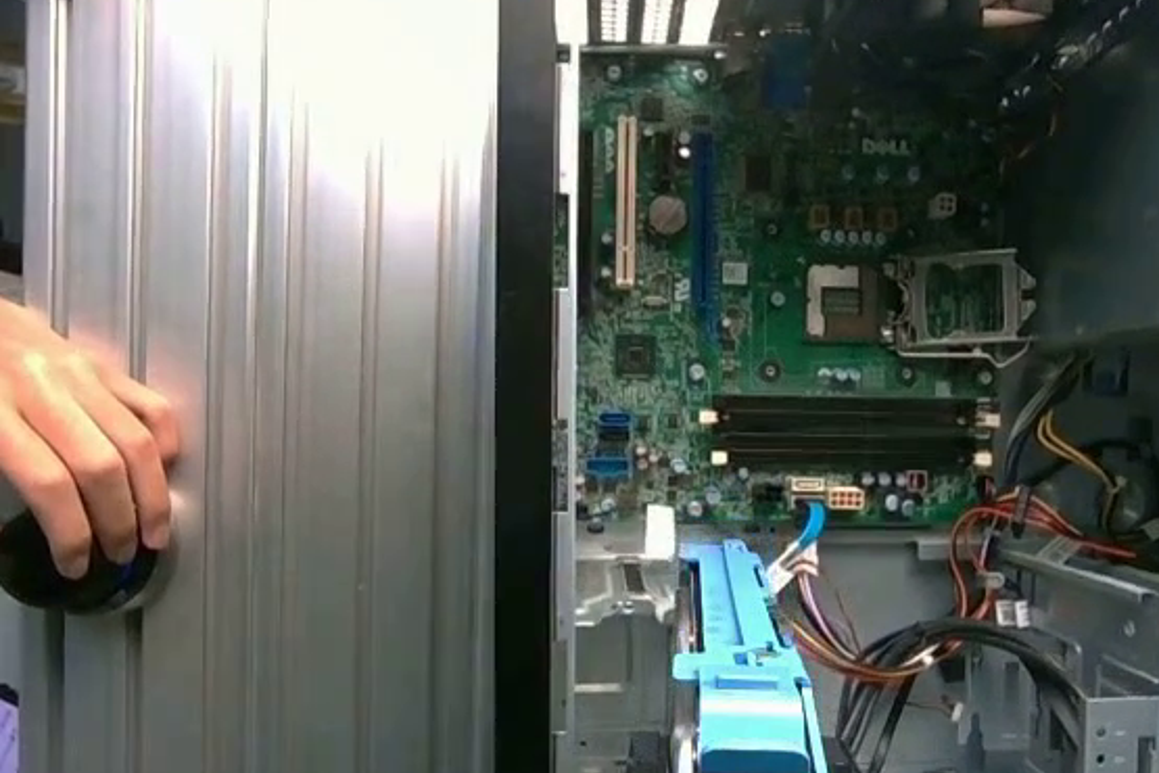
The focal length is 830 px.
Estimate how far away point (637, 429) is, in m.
0.432
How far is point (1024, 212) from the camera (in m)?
0.430
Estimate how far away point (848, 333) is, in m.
0.437
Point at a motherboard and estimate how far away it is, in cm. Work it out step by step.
Position in the image: (805, 306)
Edges: (795, 505), (806, 102)
Apparent size = sqrt((806 - 795)^2 + (505 - 102)^2) = 403 px
Physical size: about 21.3 cm
Depth = focal length * physical size / apparent size = 830 * 21.3 / 403 = 43.9 cm
